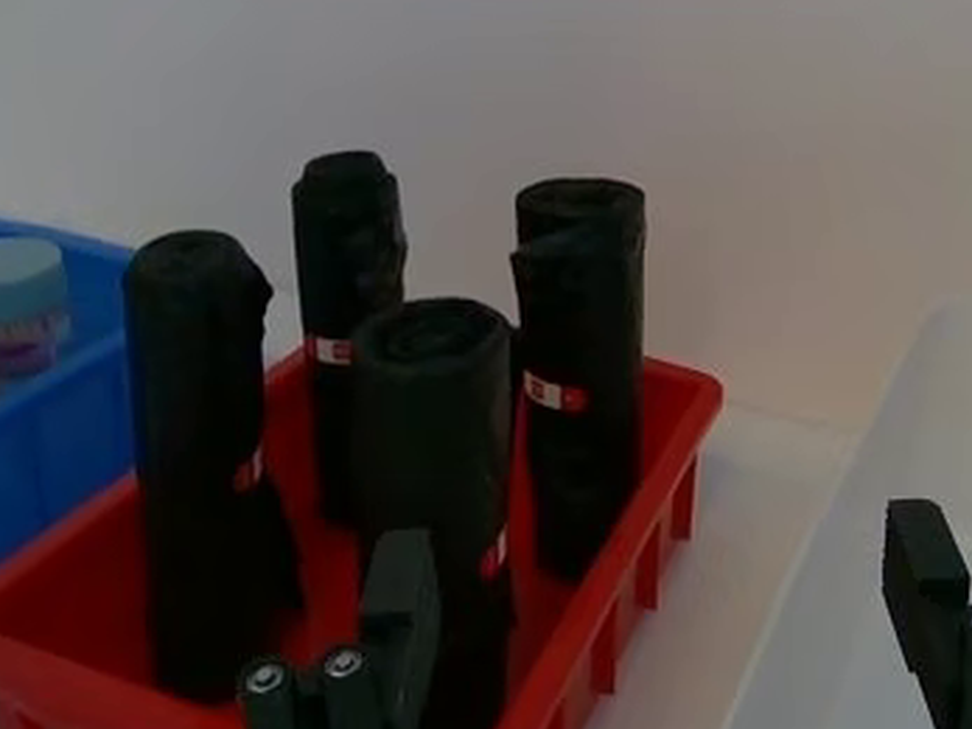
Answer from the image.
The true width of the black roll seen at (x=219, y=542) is 1.4 in.
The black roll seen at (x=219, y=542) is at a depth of 13.9 in.
